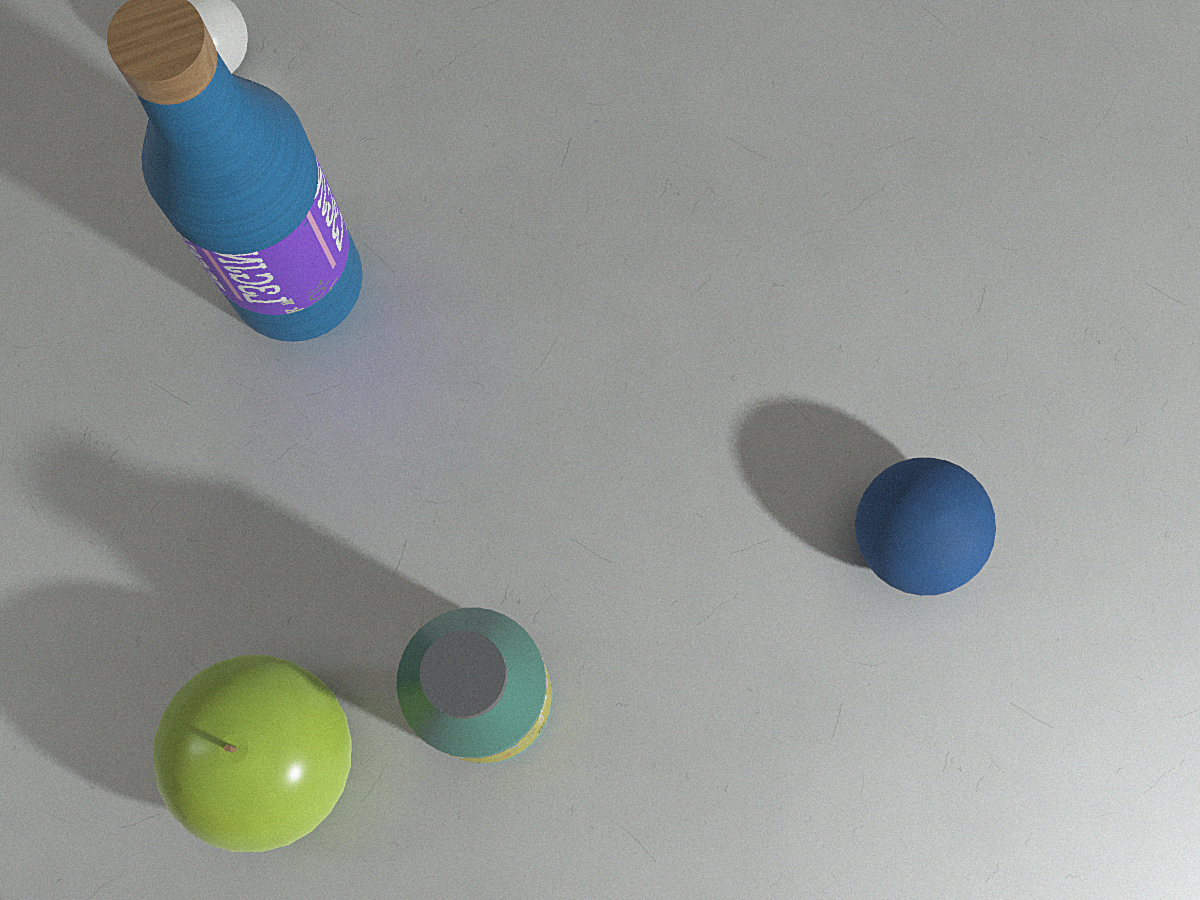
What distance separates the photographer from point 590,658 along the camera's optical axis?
695mm

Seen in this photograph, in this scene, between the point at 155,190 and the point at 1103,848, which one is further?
the point at 1103,848

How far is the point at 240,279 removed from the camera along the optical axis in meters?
0.642

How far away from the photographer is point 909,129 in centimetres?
74.6

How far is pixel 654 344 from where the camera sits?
2.377ft

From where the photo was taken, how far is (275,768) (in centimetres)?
61.9

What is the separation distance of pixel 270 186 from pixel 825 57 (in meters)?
0.291

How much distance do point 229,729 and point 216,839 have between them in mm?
45

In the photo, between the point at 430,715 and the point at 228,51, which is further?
the point at 228,51

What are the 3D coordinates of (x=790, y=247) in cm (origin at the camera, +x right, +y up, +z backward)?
(8.5, 9.0, -73.4)

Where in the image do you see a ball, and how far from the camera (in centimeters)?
(925, 526), 65.0 centimeters

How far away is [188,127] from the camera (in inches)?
21.15

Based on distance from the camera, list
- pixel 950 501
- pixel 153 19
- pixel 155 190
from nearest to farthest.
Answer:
1. pixel 153 19
2. pixel 155 190
3. pixel 950 501

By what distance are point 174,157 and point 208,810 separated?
0.242 metres

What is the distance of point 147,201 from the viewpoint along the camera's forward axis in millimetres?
740

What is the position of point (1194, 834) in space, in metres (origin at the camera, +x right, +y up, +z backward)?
(0.244, -0.158, -0.678)

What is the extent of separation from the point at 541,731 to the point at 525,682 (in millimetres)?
85

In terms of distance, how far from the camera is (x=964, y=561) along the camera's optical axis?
25.79 inches
